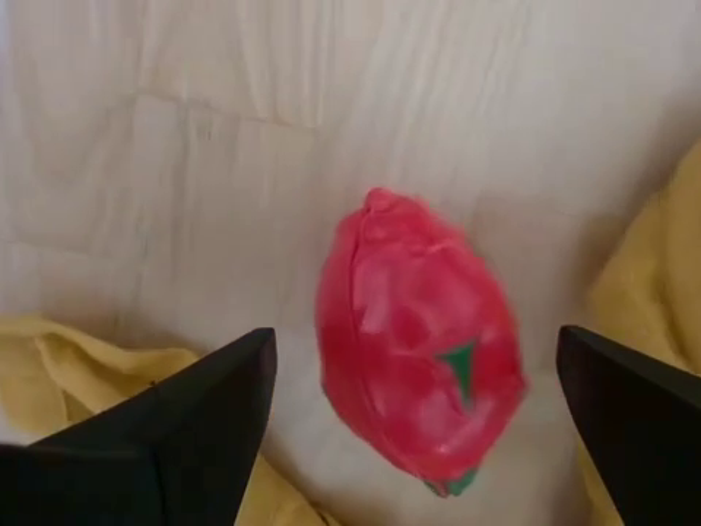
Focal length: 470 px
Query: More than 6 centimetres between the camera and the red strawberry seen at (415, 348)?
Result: Yes
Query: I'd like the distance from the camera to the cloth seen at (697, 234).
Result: Roughly 11.1 centimetres
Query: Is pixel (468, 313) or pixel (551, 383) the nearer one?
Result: Pixel (468, 313)
